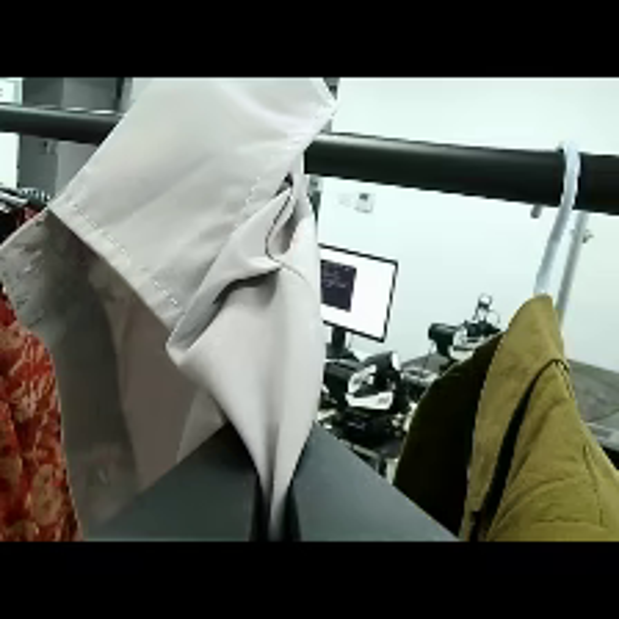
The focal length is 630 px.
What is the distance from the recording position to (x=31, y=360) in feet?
2.689

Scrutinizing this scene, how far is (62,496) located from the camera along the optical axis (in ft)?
2.765

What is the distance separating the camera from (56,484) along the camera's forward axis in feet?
2.746

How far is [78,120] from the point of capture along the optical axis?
26.29 inches

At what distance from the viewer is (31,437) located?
823mm

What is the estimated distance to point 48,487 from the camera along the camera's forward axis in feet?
2.710
